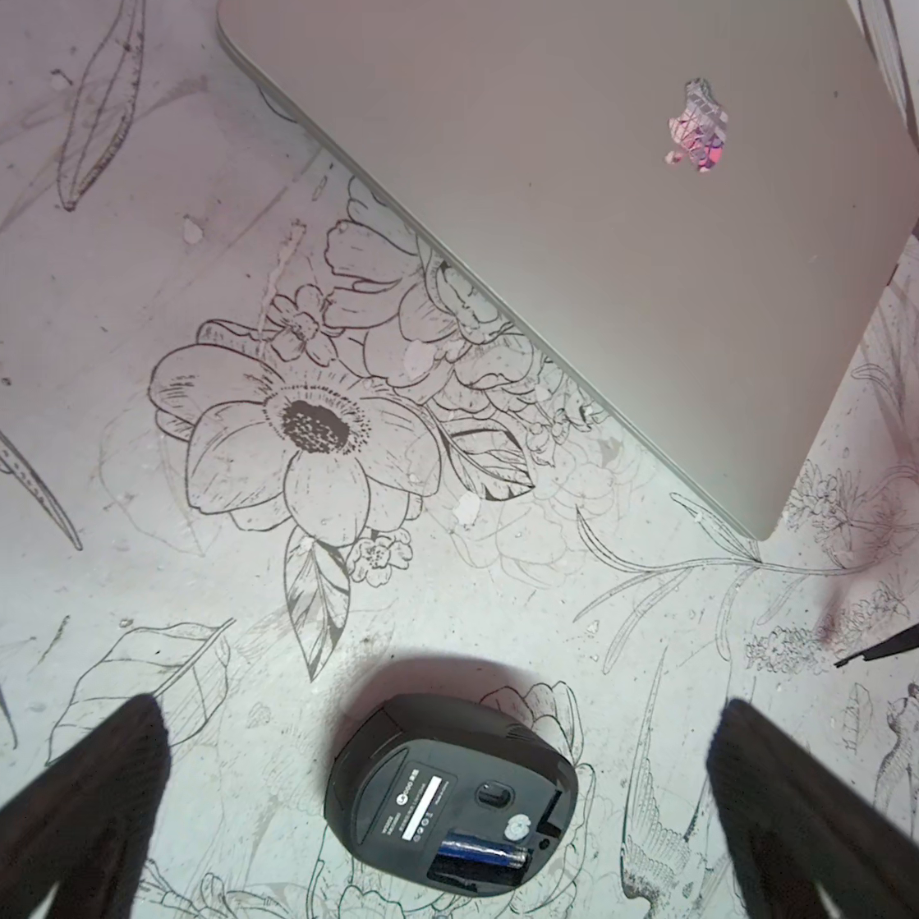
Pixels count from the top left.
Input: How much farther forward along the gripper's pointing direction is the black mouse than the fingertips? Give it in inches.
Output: 2.1
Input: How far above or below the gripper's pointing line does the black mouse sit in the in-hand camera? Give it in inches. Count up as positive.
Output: -4.2
